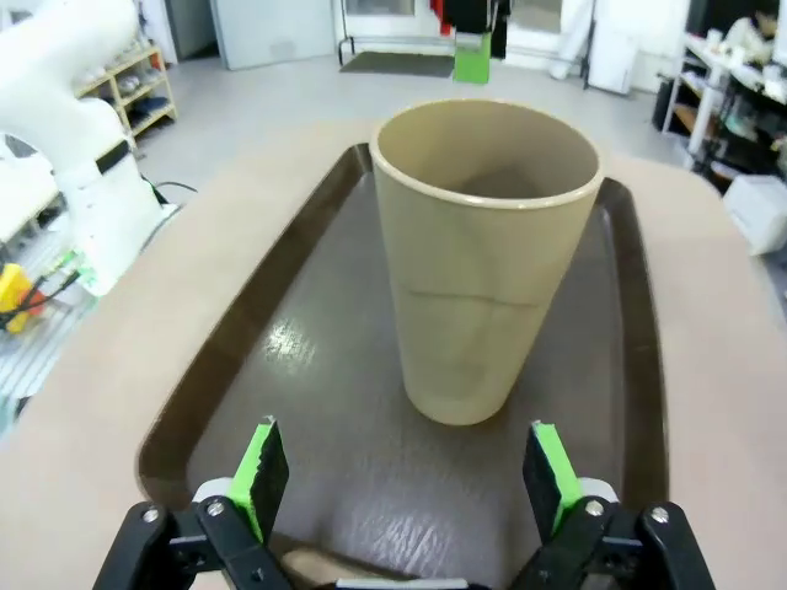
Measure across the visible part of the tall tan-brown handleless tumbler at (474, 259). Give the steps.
Real span ≈ 7.3 cm
Edges: (390, 272), (577, 245)
Span in pixels = √((577 - 390)² + (272 - 245)²) = 189 px
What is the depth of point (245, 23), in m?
3.25
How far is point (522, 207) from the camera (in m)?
0.13
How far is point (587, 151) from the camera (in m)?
0.16
